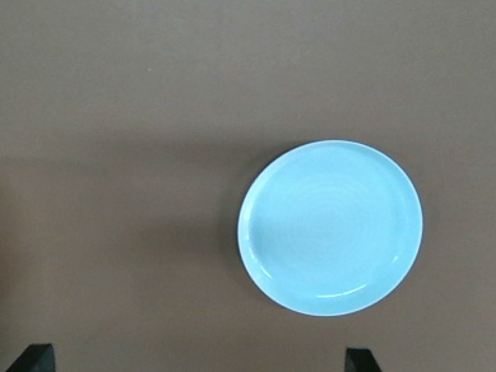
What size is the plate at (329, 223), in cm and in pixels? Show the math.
Actual size ~ 18.5 cm
Edges: (239, 228), (421, 228)
Size in the image = 421 - 239 = 182 px
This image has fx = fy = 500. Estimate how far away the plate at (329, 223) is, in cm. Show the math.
Depth = focal length * actual size / size in the image = 500 * 18.5 / 182 = 50.8 cm
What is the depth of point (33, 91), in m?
0.475
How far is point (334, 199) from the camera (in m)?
0.498
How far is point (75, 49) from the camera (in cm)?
46.7
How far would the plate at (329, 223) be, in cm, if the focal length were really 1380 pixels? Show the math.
Depth = focal length * actual size / size in the image = 1380 * 18.5 / 182 = 140.3 cm
